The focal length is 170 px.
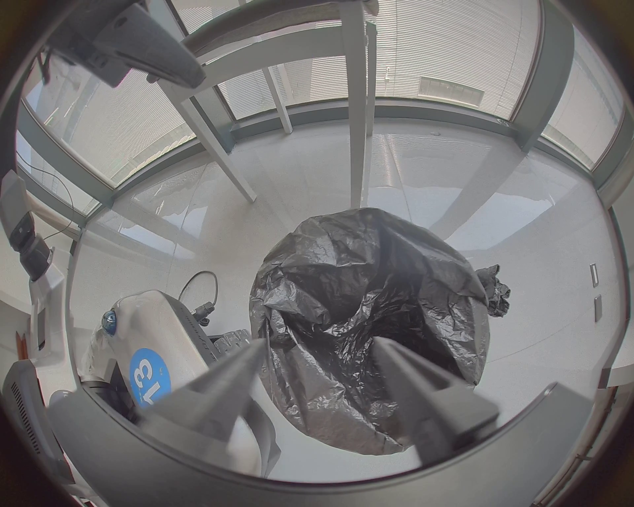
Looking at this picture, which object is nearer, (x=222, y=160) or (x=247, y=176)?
(x=222, y=160)

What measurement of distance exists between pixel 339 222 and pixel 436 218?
37.7cm

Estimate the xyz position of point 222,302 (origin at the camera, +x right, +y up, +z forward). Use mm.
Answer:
(-260, -132, 424)

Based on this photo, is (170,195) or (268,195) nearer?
(268,195)

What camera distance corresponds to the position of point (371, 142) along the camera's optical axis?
0.525 metres

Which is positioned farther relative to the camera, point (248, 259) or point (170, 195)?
point (170, 195)

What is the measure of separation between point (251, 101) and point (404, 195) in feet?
2.454

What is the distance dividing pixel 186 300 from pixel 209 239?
0.209 metres

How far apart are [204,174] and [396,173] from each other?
0.773 m

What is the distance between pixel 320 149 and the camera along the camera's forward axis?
0.553m

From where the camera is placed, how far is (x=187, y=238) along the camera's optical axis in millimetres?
530

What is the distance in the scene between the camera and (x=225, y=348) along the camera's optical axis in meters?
0.262

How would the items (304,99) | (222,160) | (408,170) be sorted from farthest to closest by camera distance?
(304,99) → (408,170) → (222,160)

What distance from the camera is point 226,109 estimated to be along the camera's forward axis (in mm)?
569

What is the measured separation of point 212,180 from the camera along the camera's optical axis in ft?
1.998

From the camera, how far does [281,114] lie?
54.5cm

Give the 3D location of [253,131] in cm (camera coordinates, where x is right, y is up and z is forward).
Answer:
(-28.4, 55.1, 63.7)

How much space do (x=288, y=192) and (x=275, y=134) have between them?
1.186 feet

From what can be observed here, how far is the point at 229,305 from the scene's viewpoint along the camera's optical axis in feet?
1.363

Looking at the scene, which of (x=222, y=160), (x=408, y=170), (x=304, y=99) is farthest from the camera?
(x=304, y=99)

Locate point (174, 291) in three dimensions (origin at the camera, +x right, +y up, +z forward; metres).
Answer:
(-0.482, -0.126, 0.468)

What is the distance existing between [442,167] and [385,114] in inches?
13.44

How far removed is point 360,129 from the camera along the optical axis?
22.0 cm
